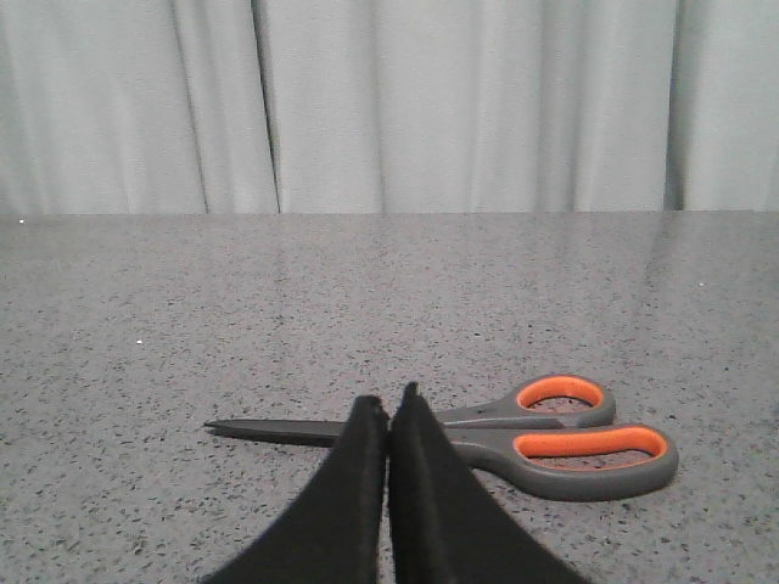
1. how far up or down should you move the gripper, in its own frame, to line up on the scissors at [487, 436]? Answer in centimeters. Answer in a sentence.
The gripper's vertical error to the scissors at [487, 436], expressed in its own frame, is 8.7 cm down.
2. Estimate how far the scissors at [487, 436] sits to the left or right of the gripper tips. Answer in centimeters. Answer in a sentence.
I need to move sideways to line up with the scissors at [487, 436], and the move is 4.4 cm right.
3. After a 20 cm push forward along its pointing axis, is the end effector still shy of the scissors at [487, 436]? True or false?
false
